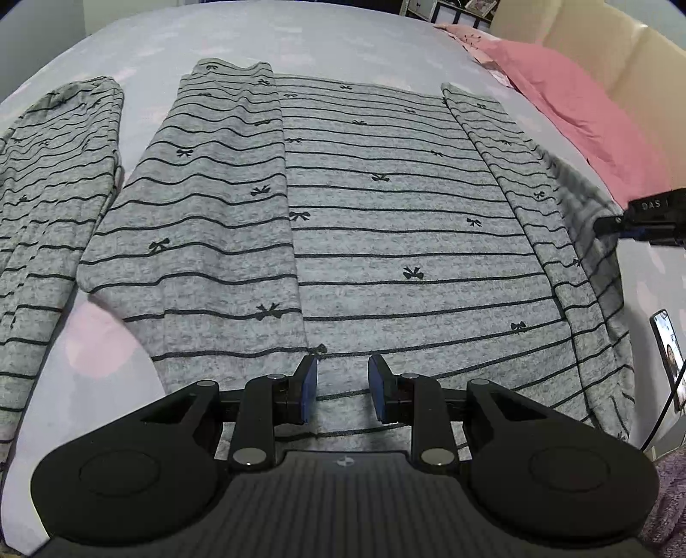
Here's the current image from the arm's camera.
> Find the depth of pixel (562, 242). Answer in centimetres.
30.0 centimetres.
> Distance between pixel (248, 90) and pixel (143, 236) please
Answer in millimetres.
262 millimetres.
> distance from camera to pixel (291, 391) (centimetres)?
9.9 centimetres.
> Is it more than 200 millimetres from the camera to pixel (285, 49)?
Yes.
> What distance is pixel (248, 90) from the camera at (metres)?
0.346 metres.
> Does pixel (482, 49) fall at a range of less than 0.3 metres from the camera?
No.
